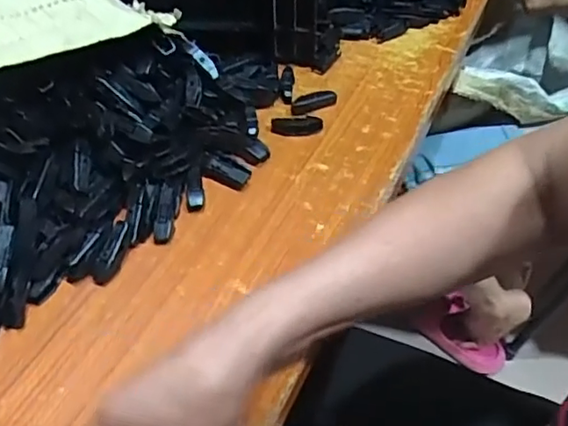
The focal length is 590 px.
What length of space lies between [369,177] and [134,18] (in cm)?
26.9

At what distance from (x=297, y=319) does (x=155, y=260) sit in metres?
0.196

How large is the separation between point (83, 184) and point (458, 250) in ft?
1.039

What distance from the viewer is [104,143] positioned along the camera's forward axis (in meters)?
0.512

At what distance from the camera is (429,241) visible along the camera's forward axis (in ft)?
1.168

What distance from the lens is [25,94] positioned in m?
0.511

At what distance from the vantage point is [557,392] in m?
1.027

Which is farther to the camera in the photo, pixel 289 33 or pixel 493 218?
pixel 289 33

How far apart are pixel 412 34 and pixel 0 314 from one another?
54.2 centimetres

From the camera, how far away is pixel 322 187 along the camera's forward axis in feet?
1.816

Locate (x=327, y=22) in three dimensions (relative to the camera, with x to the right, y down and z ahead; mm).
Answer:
(53, -231, 694)

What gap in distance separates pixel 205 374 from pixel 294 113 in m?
0.350

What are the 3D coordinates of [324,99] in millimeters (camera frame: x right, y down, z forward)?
(44, -122, 621)

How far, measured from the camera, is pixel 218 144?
0.565m

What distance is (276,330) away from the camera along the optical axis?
0.338m

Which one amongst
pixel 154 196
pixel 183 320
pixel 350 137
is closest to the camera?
pixel 183 320

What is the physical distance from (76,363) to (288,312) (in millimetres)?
192

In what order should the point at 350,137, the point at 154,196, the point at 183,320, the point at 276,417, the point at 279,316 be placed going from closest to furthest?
the point at 279,316
the point at 276,417
the point at 183,320
the point at 154,196
the point at 350,137

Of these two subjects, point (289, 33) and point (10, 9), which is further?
point (289, 33)

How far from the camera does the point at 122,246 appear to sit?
48.8 centimetres

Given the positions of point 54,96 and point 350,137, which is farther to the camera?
point 350,137

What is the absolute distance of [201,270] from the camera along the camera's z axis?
0.493m

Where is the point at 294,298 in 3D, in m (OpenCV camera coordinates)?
(0.006, 0.049, 0.343)
